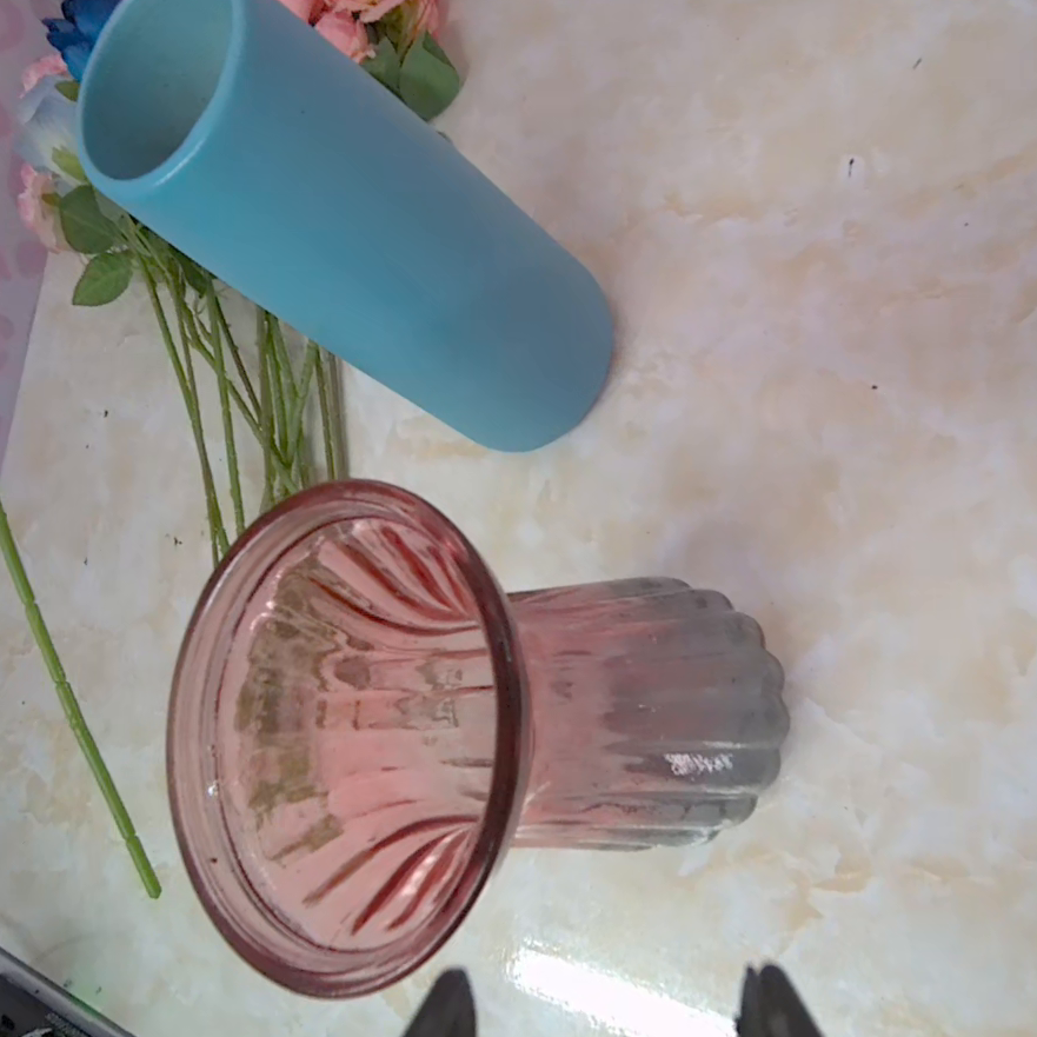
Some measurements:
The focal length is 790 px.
**Sharing only one half of the picture, right or left, which half would mostly show the blue vase?**
left

**If the image were mirrored left to right before planning, on which side, left or right, would the blue vase appear?**
right

